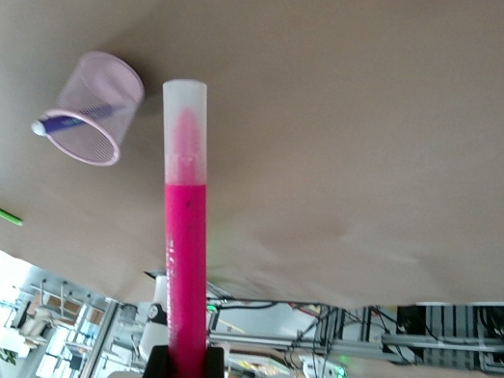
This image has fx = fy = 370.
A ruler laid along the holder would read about 13.2 cm.
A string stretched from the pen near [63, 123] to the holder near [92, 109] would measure 4.0 cm.
